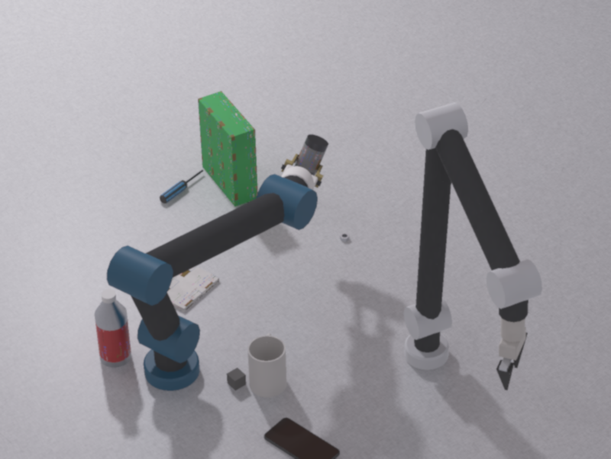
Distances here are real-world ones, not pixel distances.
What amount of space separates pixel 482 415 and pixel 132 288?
0.772 m

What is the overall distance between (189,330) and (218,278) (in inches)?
12.91

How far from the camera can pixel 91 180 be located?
441.0 cm

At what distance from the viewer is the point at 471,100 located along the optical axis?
462.2cm

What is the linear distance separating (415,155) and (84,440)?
3.803ft

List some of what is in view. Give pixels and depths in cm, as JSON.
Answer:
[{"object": "screwdriver", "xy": [176, 189], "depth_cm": 434.7}, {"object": "cube", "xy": [236, 379], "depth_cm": 386.1}]

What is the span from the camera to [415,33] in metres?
4.847

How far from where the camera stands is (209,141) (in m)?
4.330

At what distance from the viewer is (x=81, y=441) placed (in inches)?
148.60

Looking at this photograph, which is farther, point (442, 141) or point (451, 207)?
point (451, 207)

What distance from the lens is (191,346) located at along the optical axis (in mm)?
3845

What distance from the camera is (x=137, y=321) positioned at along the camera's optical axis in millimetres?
4038

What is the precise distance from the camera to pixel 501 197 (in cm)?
433.6

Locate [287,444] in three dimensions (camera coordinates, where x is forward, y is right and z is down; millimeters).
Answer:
(3746, -36, 433)

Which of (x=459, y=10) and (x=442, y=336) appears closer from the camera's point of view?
(x=442, y=336)

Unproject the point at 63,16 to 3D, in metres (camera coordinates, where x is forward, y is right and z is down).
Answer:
(4.933, -0.642, -0.565)

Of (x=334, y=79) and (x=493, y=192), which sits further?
(x=334, y=79)

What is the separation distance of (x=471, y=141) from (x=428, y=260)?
838 mm
